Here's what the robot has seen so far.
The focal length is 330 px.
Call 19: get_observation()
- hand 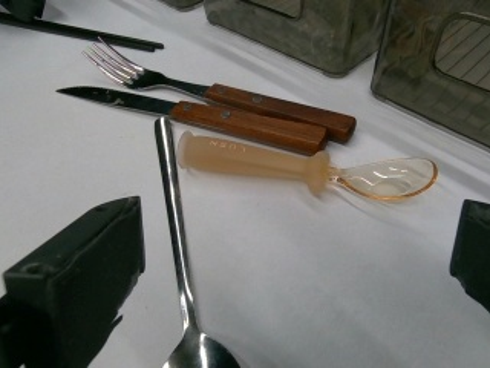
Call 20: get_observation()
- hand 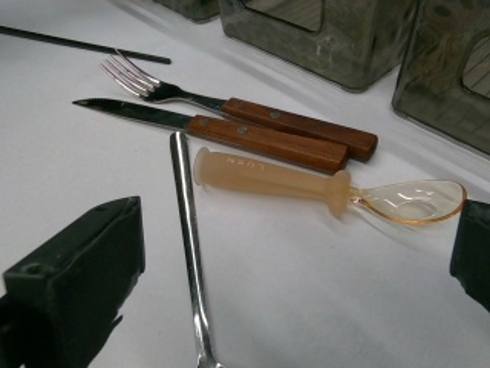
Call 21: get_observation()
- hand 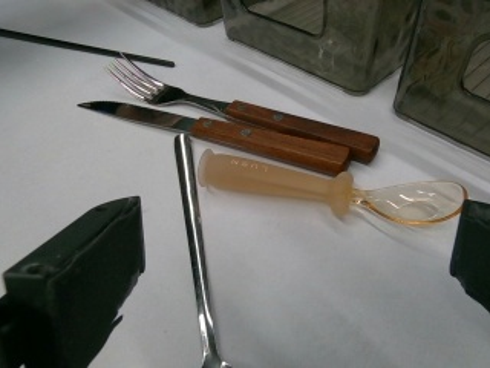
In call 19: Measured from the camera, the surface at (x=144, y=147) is 20.2 centimeters away.
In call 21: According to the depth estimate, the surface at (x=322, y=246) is 15.2 centimeters from the camera.
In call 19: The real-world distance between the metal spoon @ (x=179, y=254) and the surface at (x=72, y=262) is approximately 9.5 centimeters.
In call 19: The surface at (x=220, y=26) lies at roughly 29.0 centimeters from the camera.
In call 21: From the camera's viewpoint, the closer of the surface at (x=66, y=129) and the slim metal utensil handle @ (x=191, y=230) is the slim metal utensil handle @ (x=191, y=230).
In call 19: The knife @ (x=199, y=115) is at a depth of 20.2 centimeters.
